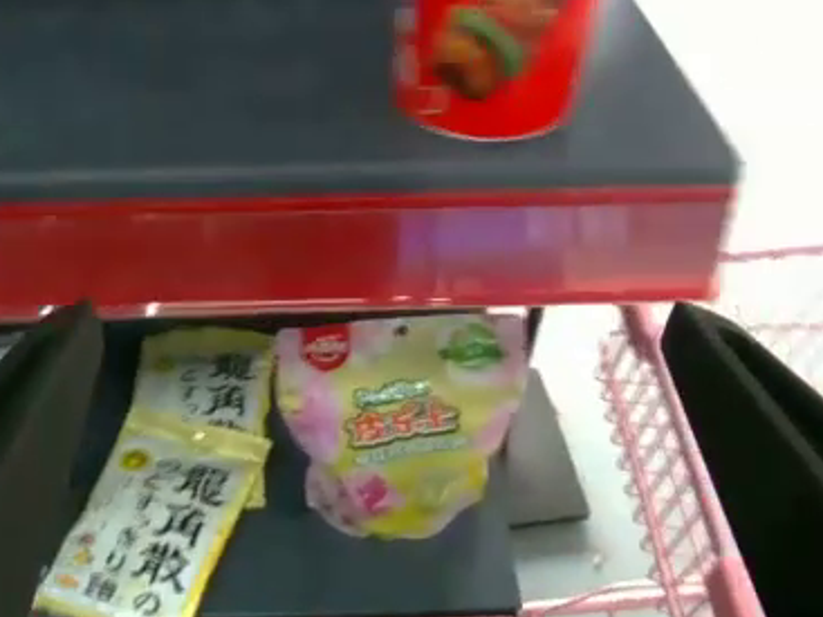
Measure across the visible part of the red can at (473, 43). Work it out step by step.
Actual size: about 6.3 cm
Edges: (395, 43), (586, 43)
Size in the image = 586 - 395 = 191 px
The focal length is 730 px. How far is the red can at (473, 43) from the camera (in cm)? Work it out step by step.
Depth = focal length * actual size / size in the image = 730 * 6.3 / 191 = 24.1 cm
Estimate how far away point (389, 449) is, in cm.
55.7
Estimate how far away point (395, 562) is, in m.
0.62
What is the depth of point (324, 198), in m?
0.24
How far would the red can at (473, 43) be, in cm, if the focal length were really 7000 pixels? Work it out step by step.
Depth = focal length * actual size / size in the image = 7000 * 6.3 / 191 = 230.9 cm
